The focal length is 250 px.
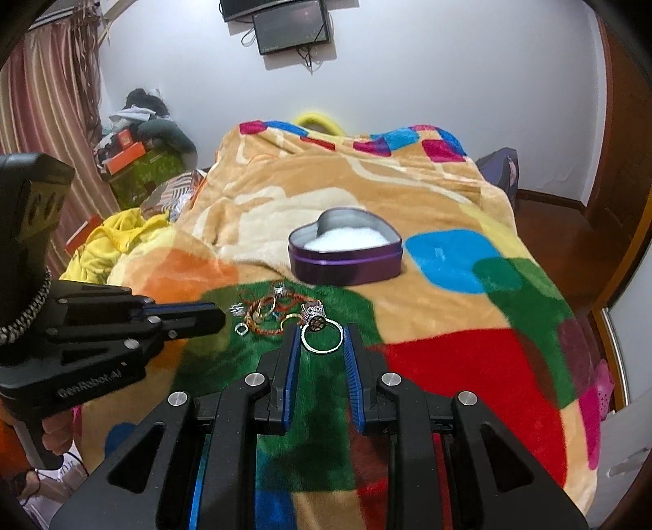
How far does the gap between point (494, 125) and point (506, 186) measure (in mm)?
404

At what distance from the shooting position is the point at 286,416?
6.8 centimetres

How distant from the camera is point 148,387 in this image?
140mm

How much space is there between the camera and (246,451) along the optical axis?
51 millimetres

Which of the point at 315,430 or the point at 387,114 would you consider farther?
the point at 387,114

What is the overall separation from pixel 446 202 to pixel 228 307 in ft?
0.98

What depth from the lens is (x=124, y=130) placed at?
1.04m

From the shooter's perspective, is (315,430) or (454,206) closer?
(315,430)

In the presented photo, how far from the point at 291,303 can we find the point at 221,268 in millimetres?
98

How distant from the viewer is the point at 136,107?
45.36 inches

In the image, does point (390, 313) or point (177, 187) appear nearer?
point (390, 313)

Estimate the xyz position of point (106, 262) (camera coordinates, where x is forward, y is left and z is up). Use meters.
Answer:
(0.508, 0.578, 0.019)

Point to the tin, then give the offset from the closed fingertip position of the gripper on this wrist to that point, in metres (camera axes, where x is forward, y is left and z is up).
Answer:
(346, 265), offset (0.073, -0.022, 0.040)

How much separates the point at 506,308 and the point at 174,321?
0.789 ft

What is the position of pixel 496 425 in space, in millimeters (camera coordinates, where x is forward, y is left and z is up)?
(48, -52, -45)

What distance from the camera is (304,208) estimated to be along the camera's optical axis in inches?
13.29

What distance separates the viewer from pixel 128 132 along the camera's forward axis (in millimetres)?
1068

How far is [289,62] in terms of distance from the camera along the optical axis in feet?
3.45
